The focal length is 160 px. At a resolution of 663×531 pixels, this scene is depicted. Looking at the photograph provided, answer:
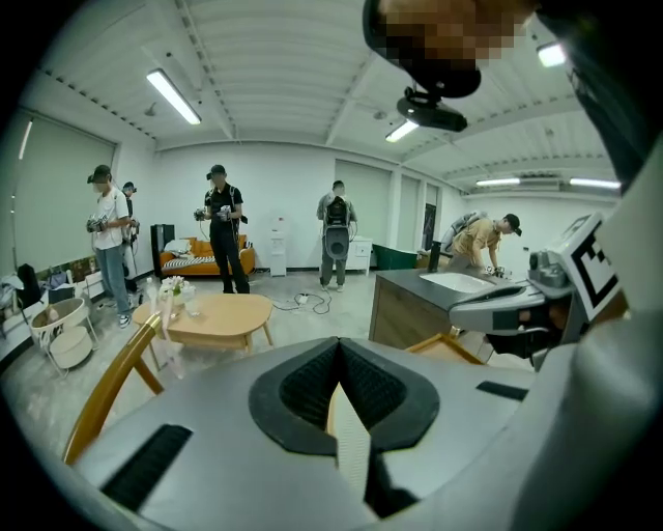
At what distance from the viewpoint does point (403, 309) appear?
23.52 inches

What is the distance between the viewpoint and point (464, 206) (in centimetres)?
419.8

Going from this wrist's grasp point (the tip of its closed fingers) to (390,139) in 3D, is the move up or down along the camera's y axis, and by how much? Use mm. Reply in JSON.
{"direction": "up", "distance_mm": 2023}

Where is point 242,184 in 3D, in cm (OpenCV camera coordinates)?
(-174.8, -149.1, 253.3)

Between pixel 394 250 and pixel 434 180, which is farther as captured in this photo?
pixel 434 180

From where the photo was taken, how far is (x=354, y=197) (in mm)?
3325

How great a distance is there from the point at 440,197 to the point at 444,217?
593mm

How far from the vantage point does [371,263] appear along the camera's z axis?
356.4 cm

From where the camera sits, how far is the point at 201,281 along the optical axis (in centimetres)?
212.8

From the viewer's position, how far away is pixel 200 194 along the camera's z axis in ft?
7.57

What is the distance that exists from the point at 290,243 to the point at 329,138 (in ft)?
6.94

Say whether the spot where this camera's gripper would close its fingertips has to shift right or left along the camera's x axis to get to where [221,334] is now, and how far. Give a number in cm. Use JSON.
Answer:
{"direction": "left", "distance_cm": 56.3}

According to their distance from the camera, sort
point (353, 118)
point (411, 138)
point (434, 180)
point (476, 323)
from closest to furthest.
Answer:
point (476, 323), point (353, 118), point (411, 138), point (434, 180)

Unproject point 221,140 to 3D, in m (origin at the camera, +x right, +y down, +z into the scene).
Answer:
(-2.121, -2.275, 2.079)

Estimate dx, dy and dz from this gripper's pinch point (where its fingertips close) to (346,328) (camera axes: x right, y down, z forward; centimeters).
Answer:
(10.2, 59.4, 137.1)

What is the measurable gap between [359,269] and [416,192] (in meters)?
2.75

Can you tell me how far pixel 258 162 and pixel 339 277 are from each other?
8.647 ft

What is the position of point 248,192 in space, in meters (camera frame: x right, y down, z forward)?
(-1.652, -1.335, 2.600)

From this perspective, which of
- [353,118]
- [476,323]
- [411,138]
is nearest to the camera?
[476,323]

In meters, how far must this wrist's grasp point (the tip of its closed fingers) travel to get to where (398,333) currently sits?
0.63

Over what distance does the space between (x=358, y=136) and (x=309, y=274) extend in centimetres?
289.0

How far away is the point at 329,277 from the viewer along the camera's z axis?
234.7 cm

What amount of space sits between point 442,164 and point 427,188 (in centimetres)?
86.5

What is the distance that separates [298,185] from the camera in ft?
9.32

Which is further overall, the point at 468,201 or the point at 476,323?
the point at 468,201

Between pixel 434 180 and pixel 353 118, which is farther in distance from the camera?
pixel 434 180

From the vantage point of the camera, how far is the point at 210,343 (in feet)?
2.11
